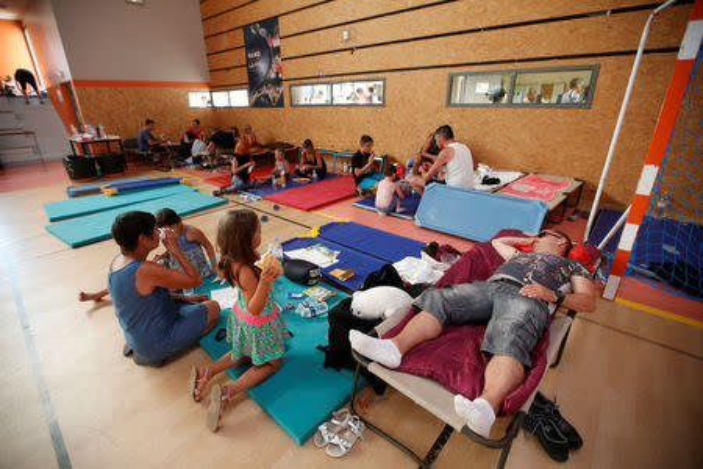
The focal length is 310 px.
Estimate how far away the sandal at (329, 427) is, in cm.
175.2
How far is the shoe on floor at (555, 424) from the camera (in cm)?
172.7
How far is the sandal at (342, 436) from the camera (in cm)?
170.0
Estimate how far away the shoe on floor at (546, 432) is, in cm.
167.3
